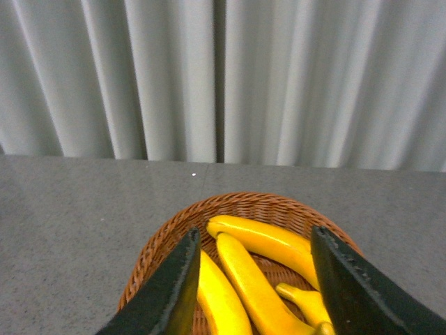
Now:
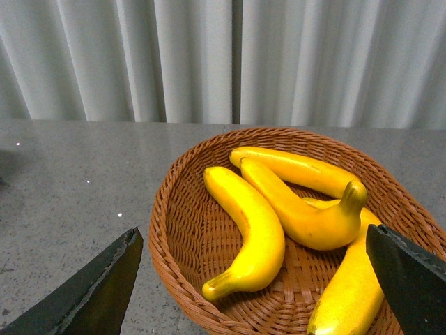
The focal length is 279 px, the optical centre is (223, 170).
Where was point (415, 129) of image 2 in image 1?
[403, 171]
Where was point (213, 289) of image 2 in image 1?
out of view
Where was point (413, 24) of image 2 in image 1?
[403, 69]
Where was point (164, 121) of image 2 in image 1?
[145, 158]
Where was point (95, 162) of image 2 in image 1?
[67, 219]
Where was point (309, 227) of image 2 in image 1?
out of view
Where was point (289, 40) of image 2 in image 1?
[275, 80]
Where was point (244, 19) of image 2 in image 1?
[227, 62]
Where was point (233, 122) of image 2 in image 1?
[218, 160]
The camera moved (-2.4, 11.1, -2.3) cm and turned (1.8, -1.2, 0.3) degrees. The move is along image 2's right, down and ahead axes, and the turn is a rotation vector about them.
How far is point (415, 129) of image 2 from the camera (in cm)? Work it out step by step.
Same point in image 1: (403, 171)
Lens distortion: small
With the camera's turn undone = (403, 171) rotated by (-1.8, 1.2, -0.3) degrees = (412, 179)
Parallax in y = 179 − 129 = 50 px
Pixels from centre = 179 − 170 = 9 px
Depth = (focal length × move down − pixels from centre × move ahead) / parallax = (279 × 11.1 − 9 × (-2.3)) / 50 = (3096.9 − (-20.7)) / 50 = 3117.6 / 50 = 62.4 cm
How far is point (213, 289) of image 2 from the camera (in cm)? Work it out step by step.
Same point in image 1: out of view, so can't triangulate
Depth ≈ 21.6 cm
